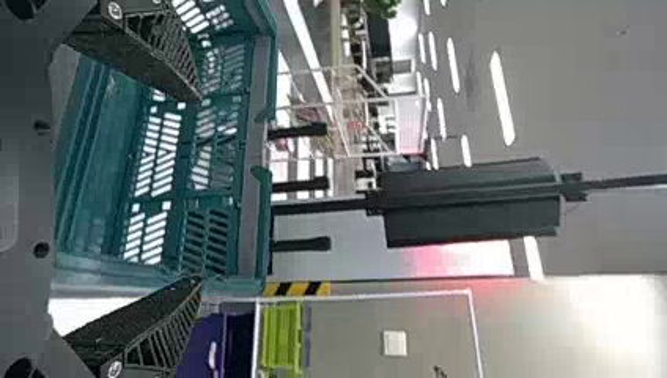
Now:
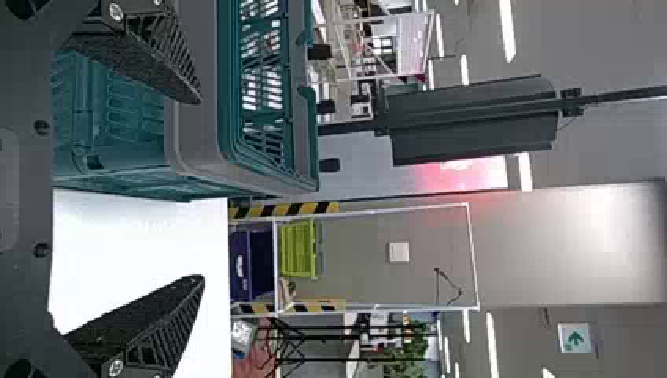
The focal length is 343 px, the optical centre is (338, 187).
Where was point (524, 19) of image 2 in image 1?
[520, 106]
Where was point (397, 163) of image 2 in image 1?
[390, 244]
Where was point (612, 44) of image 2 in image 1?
[608, 132]
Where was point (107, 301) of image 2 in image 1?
out of view
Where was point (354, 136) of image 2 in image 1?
[346, 214]
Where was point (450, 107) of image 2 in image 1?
[445, 189]
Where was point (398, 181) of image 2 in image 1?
[395, 264]
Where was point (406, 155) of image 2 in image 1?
[400, 236]
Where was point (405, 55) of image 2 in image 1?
[402, 135]
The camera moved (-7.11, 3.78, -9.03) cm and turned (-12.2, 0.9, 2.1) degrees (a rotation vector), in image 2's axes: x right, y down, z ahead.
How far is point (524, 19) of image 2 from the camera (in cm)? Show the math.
Same point in image 1: (520, 106)
Lens distortion: small
Corrected for the turn = (520, 106) rotated by (12.2, -0.9, -2.1) degrees = (523, 17)
Shift in y = 17 − 19 = -2 px, too small to triangulate
Estimated depth ≈ 366.5 cm
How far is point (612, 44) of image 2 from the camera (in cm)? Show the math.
Same point in image 1: (608, 132)
Lens distortion: small
Corrected for the turn = (608, 132) rotated by (12.2, -0.9, -2.1) degrees = (612, 44)
Shift in x = 612 − 612 = 0 px, too small to triangulate
Estimated depth ≈ 231.5 cm
